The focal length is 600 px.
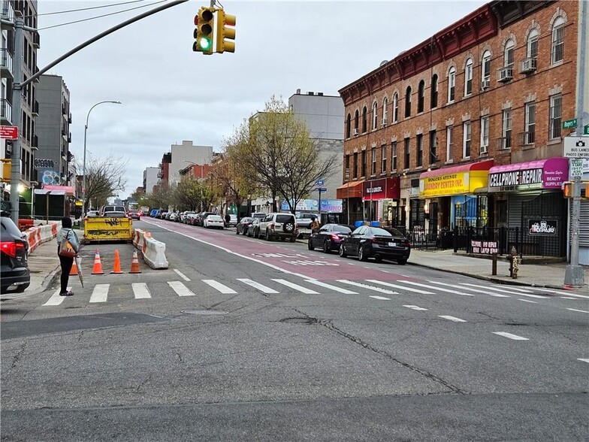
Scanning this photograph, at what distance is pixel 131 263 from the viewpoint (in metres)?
19.5

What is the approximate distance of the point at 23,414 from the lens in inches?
199

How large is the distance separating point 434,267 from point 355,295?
1082 centimetres

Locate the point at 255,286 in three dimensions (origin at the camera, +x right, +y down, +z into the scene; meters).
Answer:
(-0.96, 1.61, 14.75)

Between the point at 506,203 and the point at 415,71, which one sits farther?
the point at 415,71

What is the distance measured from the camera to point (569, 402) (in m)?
5.66

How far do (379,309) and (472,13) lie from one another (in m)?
24.9

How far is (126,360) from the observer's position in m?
6.95

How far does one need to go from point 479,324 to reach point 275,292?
5.20 m

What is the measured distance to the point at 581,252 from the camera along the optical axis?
77.3ft

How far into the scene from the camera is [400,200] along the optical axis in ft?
131

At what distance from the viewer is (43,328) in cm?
898

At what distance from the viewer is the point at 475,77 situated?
31891mm

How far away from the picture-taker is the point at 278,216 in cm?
4041

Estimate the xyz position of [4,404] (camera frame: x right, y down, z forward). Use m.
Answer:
(-2.56, 1.62, 5.33)

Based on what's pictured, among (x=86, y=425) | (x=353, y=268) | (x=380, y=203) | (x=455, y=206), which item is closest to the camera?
(x=86, y=425)

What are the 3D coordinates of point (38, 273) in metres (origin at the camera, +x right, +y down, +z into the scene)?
(-7.41, 1.53, 17.48)

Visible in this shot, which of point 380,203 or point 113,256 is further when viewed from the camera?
point 380,203

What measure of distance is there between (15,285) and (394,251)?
17.1 metres

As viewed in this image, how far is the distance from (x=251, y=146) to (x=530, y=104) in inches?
1008

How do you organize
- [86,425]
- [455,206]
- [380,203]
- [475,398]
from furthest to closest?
[380,203], [455,206], [475,398], [86,425]

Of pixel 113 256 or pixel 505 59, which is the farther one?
pixel 505 59

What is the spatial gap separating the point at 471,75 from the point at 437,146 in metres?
4.48
